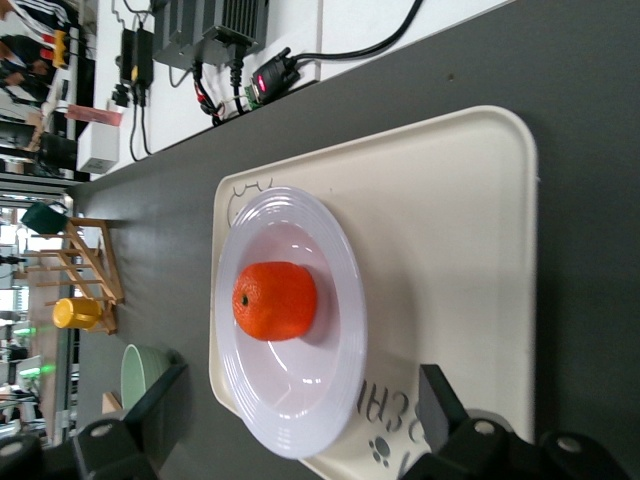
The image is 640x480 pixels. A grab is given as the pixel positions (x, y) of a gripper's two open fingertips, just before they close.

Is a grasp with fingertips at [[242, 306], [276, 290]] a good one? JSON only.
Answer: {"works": false, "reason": "too_narrow"}

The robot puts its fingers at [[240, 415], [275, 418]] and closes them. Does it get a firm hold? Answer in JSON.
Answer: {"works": false, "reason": "finger_hits_object"}

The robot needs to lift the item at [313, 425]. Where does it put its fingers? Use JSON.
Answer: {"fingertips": [[310, 364], [342, 477]]}

